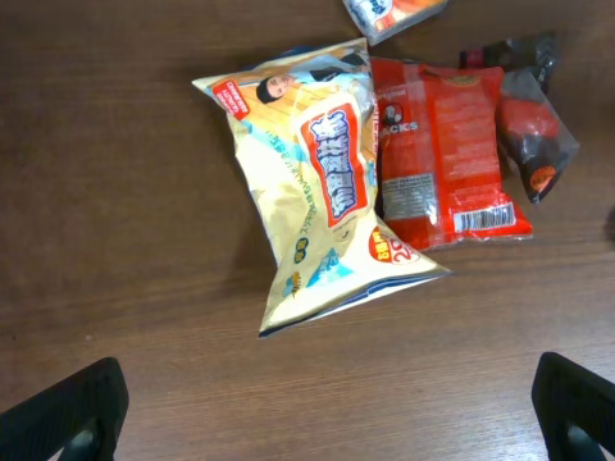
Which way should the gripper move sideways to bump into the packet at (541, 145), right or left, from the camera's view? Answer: right
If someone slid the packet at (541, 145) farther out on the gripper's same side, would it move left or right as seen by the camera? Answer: right
